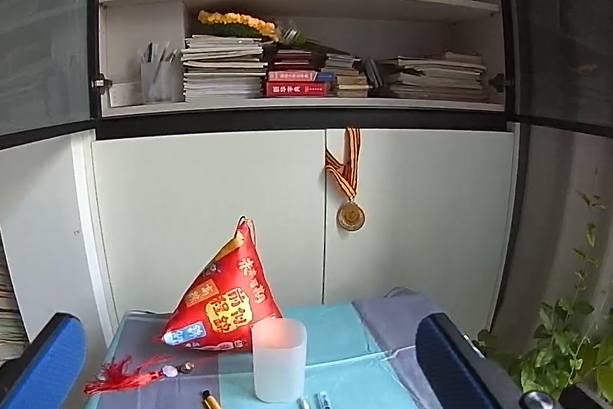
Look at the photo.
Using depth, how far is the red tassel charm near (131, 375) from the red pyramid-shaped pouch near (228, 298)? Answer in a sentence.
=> Going straight from the red tassel charm to the red pyramid-shaped pouch covers 18.4 centimetres.
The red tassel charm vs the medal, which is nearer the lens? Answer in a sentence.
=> Depth-wise, of the red tassel charm and the medal, the nearer is the red tassel charm.
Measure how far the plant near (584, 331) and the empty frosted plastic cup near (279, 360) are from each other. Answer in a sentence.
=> The 3D distance between the plant and the empty frosted plastic cup comes to 62.9 centimetres.
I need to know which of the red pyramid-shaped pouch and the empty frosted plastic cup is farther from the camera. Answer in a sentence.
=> Of the red pyramid-shaped pouch and the empty frosted plastic cup, the one sitting further away is the red pyramid-shaped pouch.
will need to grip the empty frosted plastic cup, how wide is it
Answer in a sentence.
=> The breadth of the empty frosted plastic cup is about 6.6 centimetres.
